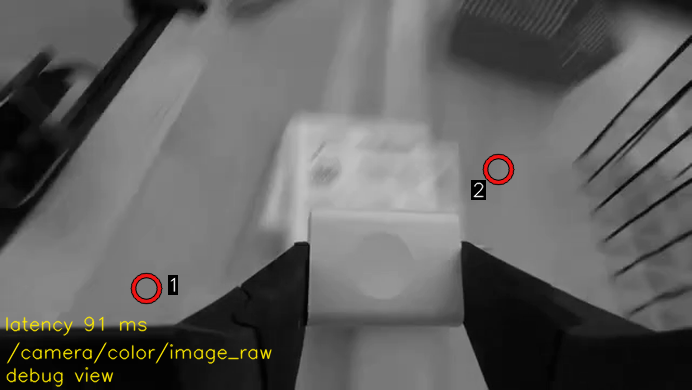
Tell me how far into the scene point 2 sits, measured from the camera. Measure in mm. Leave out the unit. 273
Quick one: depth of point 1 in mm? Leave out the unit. 178
